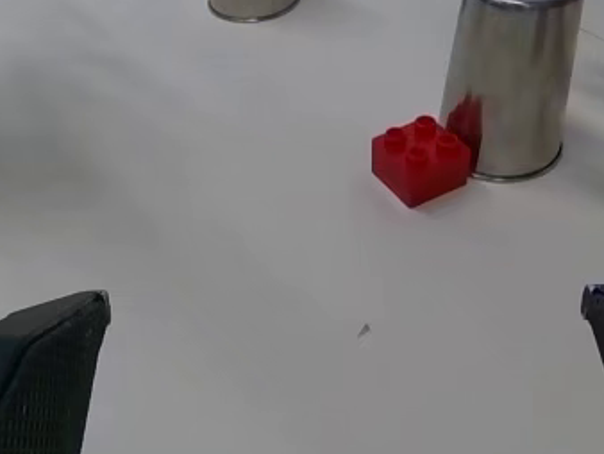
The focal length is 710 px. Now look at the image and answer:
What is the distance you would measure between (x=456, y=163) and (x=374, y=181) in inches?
1.43

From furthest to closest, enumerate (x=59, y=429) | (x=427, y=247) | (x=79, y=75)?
(x=79, y=75)
(x=427, y=247)
(x=59, y=429)

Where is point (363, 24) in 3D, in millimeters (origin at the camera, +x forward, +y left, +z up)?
(417, -36, 118)

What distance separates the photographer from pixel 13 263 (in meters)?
0.288

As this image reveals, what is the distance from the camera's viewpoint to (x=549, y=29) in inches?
10.57

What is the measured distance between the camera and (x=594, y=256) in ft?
0.897

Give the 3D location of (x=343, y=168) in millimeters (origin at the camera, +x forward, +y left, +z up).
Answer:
(319, -19, 26)

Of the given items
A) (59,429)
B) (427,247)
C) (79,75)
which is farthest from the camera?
(79,75)

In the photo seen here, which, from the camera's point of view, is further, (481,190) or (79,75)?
(79,75)

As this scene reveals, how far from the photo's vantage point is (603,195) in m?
0.296

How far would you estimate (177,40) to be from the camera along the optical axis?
1.354 ft

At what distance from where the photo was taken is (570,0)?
0.263 m

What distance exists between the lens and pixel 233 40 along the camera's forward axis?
1.347 ft

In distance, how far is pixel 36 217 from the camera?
307 mm

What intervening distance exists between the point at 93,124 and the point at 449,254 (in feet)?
0.629

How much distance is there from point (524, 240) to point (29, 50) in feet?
0.992

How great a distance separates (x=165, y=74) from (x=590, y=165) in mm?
222

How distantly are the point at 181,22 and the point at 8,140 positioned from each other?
0.440 ft

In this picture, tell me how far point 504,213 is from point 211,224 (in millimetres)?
121

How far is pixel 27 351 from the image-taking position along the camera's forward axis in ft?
0.242

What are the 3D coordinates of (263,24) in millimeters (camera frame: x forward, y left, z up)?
(423, 23, 121)

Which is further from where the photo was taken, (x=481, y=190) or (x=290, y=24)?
(x=290, y=24)

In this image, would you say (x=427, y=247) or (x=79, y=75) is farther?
(x=79, y=75)
